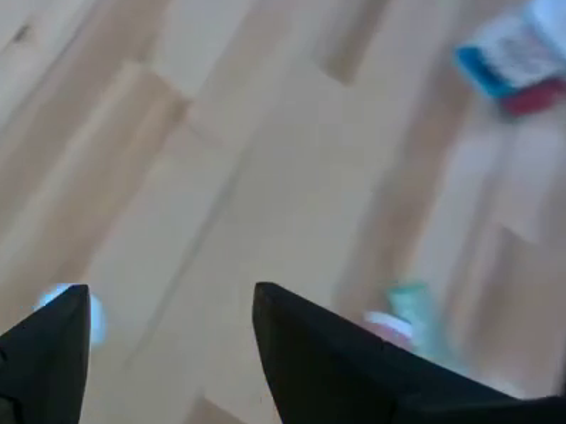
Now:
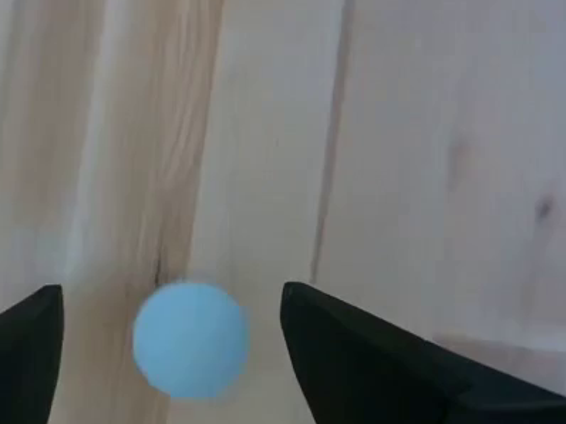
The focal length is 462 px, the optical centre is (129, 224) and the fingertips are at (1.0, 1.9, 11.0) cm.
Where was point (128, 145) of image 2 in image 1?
[70, 199]
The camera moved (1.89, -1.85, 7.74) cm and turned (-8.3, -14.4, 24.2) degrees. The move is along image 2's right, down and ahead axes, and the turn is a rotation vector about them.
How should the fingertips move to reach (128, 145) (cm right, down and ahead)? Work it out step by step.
In image 1: (70, 199)
Lens distortion: small
With the camera's turn undone = (70, 199) rotated by (8.3, 14.4, -24.2) degrees = (164, 135)
Shift in x = 164 - 128 = 36 px
Pixels from centre = 164 - 129 = 35 px
Depth = (focal length * move right - pixels from centre * move ahead) / shift = (462 * 1.89 - 35 * 7.74) / 36 = (873.18 - 270.9) / 36 = 602.28 / 36 = 16.7 cm
Right of the camera = (x - centre x) * depth / focal length = (128 - 129) * 16.7 / 462 = 0.0 cm
Down from the camera = (y - centre y) * depth / focal length = (145 - 224) * 16.7 / 462 = -2.9 cm
Offset = (right, down, depth) - fingertips = (0.0, -2.9, 16.7) - (1.0, 1.9, 11.0) = (-1.0, -4.8, 5.7) cm
Would closing now pinch that exact spot? no
